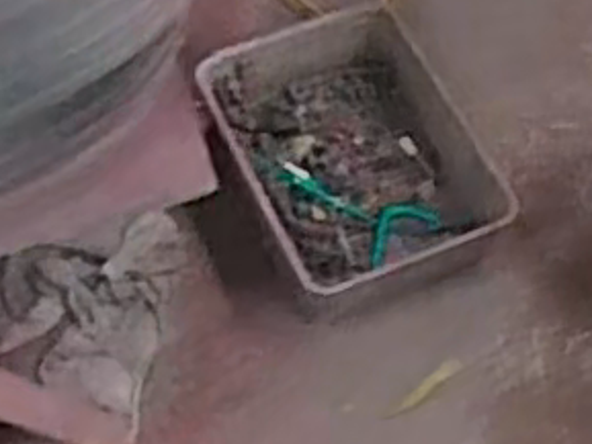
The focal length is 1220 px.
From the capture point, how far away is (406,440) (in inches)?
55.06

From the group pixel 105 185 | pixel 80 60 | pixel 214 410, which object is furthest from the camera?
pixel 214 410

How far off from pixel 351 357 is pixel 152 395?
234mm

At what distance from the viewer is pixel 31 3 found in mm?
953

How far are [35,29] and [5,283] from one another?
584mm

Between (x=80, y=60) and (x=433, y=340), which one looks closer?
(x=80, y=60)

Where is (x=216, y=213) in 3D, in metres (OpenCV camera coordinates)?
(-0.094, -0.010, 1.462)

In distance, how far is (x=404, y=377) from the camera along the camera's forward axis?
4.689ft

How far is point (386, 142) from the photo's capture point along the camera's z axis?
5.086ft

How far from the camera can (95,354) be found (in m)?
1.439

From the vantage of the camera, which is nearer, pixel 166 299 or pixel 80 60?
pixel 80 60

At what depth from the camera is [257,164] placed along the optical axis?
4.910ft

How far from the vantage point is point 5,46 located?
3.187 feet

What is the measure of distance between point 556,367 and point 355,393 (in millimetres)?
239

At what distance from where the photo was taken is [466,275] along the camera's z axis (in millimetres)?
1473

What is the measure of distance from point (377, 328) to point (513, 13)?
2.329 feet

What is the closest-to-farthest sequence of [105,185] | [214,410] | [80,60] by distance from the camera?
[80,60], [105,185], [214,410]

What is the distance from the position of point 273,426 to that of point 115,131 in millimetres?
401

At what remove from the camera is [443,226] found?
150.3cm

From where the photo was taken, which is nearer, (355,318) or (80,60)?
(80,60)

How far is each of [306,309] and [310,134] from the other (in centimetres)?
23.5

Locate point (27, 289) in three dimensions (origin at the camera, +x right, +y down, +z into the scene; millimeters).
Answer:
(-318, 81, 1482)

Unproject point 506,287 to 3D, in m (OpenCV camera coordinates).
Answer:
(0.257, 0.080, 1.472)
